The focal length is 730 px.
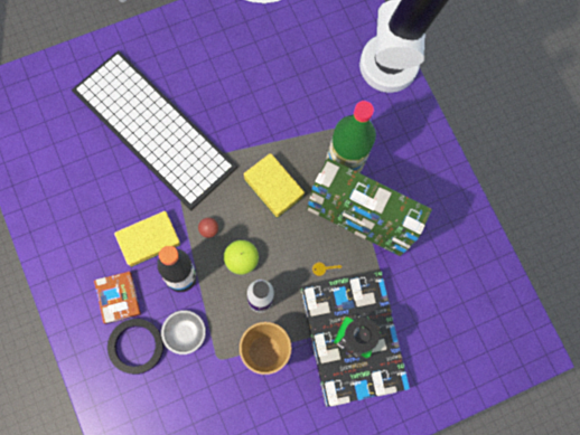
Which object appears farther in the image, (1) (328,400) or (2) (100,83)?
(2) (100,83)

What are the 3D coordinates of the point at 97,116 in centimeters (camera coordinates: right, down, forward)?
(-39.2, -20.6, 149.4)

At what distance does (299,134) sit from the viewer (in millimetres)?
1520

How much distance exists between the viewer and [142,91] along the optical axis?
151.1 centimetres

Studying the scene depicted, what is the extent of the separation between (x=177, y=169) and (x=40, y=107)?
1.041 ft

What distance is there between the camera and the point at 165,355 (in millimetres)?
1397

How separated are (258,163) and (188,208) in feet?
0.541

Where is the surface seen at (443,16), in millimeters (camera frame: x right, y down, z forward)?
(541, -709, 2590)

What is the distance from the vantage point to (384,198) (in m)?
1.315

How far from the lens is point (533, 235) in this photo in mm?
2408

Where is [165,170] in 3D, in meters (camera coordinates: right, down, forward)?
(-0.250, -0.094, 1.468)

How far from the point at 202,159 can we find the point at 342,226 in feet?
1.024

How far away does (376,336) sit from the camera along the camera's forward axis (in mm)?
1285

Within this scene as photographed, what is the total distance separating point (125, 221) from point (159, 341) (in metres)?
0.252

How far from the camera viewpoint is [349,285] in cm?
141.2

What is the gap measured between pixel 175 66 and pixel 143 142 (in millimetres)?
186

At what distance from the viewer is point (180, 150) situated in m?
1.483

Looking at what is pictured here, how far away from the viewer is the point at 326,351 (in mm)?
1379

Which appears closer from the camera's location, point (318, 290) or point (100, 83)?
point (318, 290)

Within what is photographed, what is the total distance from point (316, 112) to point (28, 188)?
605 millimetres
